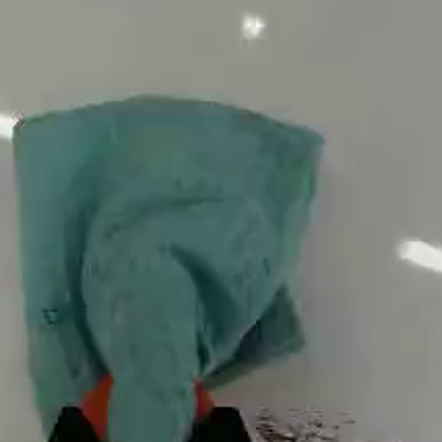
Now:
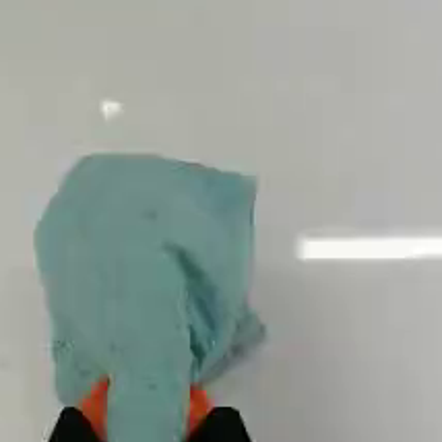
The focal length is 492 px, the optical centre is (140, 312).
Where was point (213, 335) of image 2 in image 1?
moved
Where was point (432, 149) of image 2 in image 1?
out of view
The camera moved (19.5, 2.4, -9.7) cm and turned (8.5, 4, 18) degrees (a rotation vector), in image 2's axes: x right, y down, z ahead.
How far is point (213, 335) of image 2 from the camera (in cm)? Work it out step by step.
Match in image 1: it moved, so can't triangulate
Estimated depth ≈ 15.3 cm
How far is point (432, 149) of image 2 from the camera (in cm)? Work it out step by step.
Match in image 1: out of view, so can't triangulate
Estimated depth ≈ 33.4 cm
